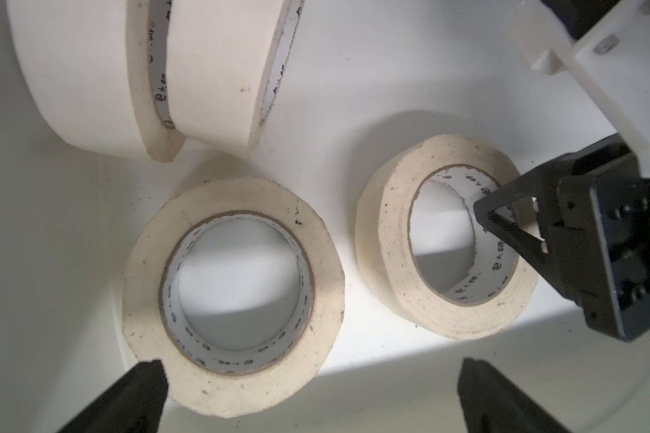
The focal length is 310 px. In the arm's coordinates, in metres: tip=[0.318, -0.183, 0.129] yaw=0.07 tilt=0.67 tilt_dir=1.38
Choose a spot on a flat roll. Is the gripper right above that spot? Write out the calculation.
Flat roll: pixel (234, 298)
Where the gripper would land: (274, 313)
Offset right in the picture ≈ -0.025 m
Offset up in the picture ≈ 0.010 m
Picture right, in the arm's axes = (cos(yaw), sin(yaw)) = (cos(0.07), sin(0.07)) = (0.998, 0.070)
Picture up, in the arm's axes = (-sin(yaw), cos(yaw)) = (-0.070, 0.998)
Move = offset right × picture right + offset up × picture up = -0.025 × (0.998, 0.070) + 0.010 × (-0.070, 0.998) = (-0.026, 0.008) m
Target = tip + move = (0.318, -0.183) + (-0.026, 0.008) = (0.292, -0.175) m
Length of the move = √((-0.026)² + 0.008²) = 0.027 m
Lined up (within 0.02 m)? 0.027 ≥ 0.02, so no
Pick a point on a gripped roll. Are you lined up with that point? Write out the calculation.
Gripped roll: pixel (442, 235)
Where the gripper would land: (274, 313)
Offset right in the picture ≈ 0.123 m
Offset up in the picture ≈ 0.048 m
Picture right, in the arm's axes = (cos(yaw), sin(yaw)) = (cos(0.07), sin(0.07)) = (0.998, 0.070)
Picture up, in the arm's axes = (-sin(yaw), cos(yaw)) = (-0.070, 0.998)
Move = offset right × picture right + offset up × picture up = 0.123 × (0.998, 0.070) + 0.048 × (-0.070, 0.998) = (0.119, 0.057) m
Target = tip + move = (0.318, -0.183) + (0.119, 0.057) = (0.437, -0.126) m
Length of the move = √(0.119² + 0.057²) = 0.132 m
Lined up (within 0.02 m)? 0.132 ≥ 0.02, so no
